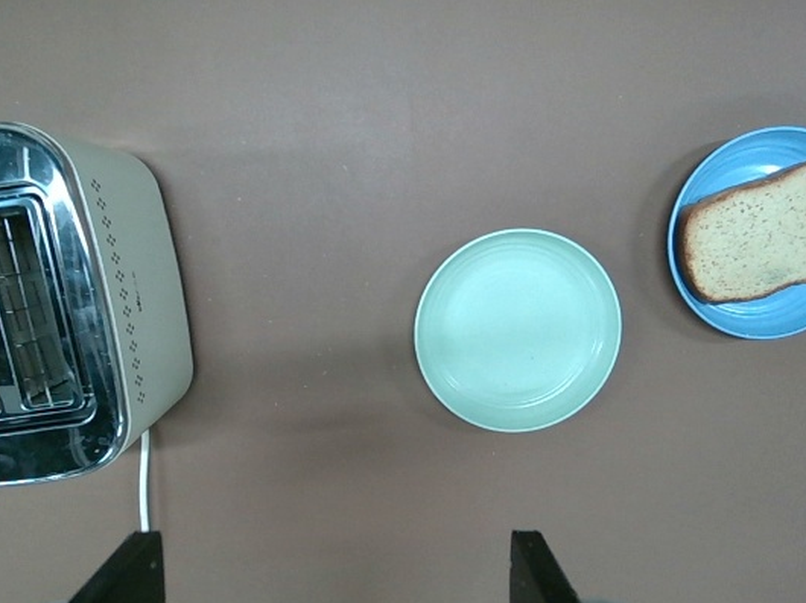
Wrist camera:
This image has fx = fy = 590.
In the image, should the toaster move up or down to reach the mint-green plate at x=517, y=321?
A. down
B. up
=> A
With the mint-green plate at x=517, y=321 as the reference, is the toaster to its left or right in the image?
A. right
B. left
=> B
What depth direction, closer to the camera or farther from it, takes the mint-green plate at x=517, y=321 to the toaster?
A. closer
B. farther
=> A
